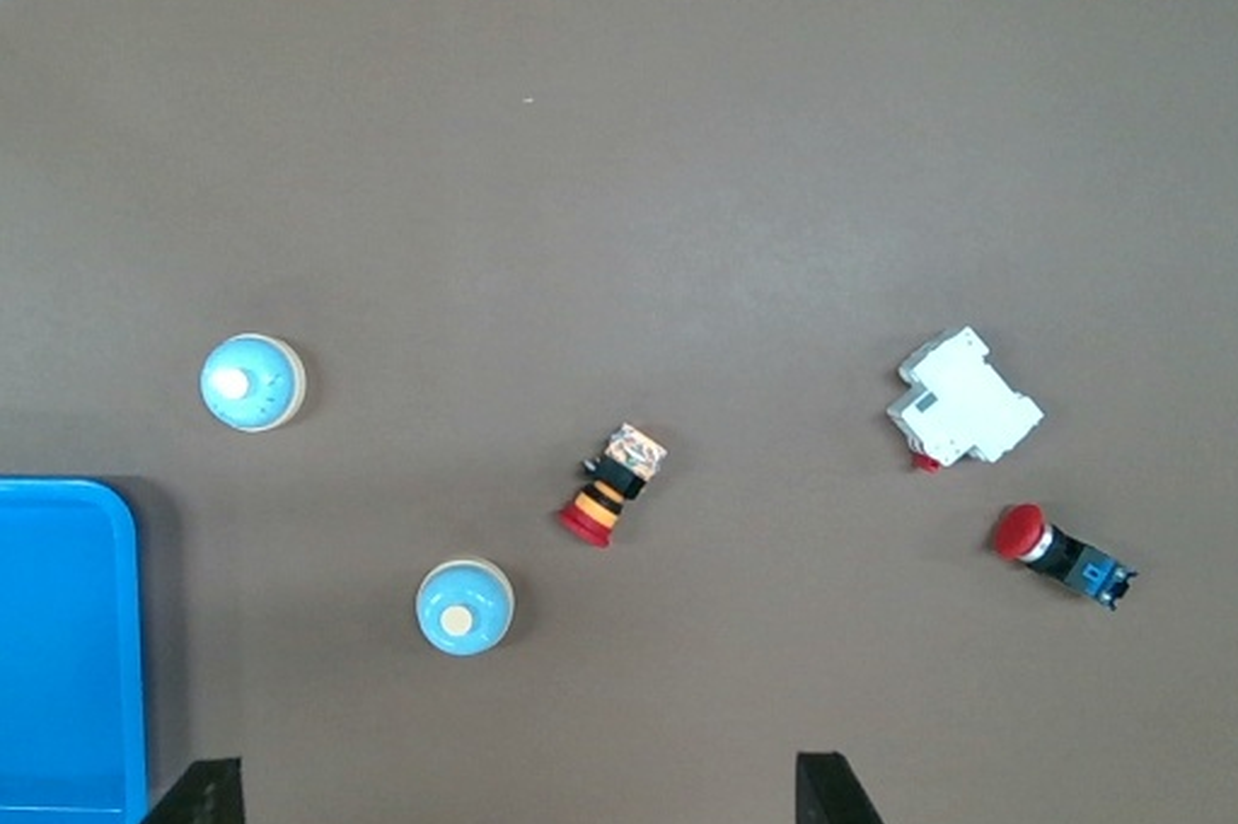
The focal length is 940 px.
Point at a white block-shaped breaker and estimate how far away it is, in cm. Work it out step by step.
Location: (958, 409)
Edge pixels: (911, 355), (996, 457)
Apparent span = sqrt((996 - 911)**2 + (457 - 355)**2) = 133 px
True span ~ 8.2 cm
Depth = focal length * true span / apparent span = 940 * 8.2 / 133 = 58.0 cm
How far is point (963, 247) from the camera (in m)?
0.59
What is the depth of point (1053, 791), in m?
0.62
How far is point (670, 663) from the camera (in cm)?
62.6
